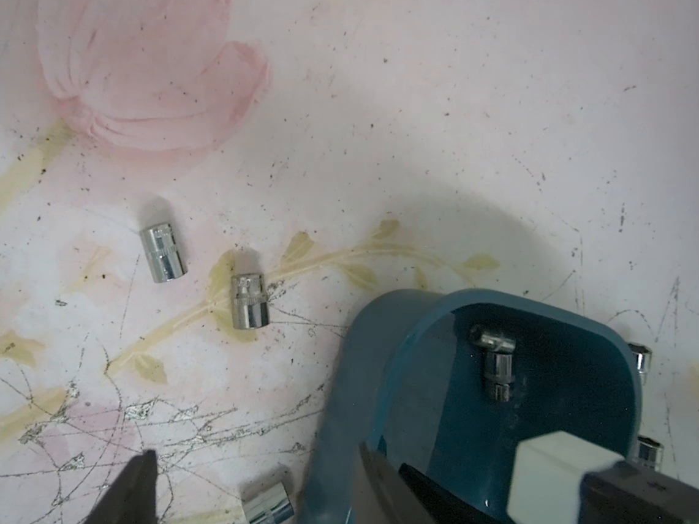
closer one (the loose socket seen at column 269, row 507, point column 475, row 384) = The loose socket seen at column 269, row 507.
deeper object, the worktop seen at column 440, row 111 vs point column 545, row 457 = The worktop seen at column 440, row 111.
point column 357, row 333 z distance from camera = 23.5 cm.
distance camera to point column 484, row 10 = 27.6 cm.
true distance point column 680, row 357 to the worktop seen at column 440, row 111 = 29.0 cm.
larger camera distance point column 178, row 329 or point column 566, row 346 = Point column 566, row 346.
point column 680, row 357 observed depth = 40.4 cm.
